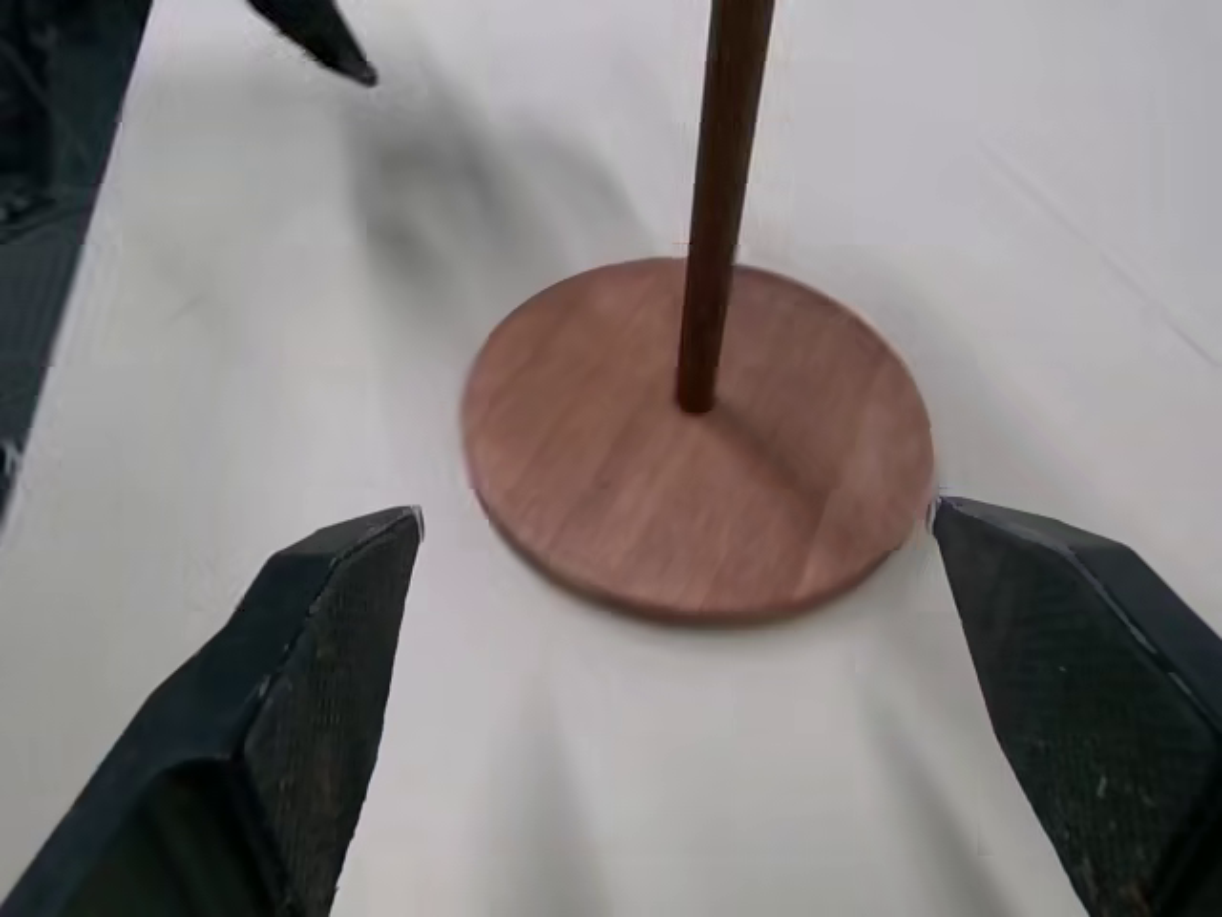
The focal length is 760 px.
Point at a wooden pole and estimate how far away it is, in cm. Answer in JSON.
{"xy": [715, 220], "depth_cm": 17.9}
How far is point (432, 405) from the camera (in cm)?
24.4
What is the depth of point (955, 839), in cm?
16.6
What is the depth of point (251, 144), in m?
0.332
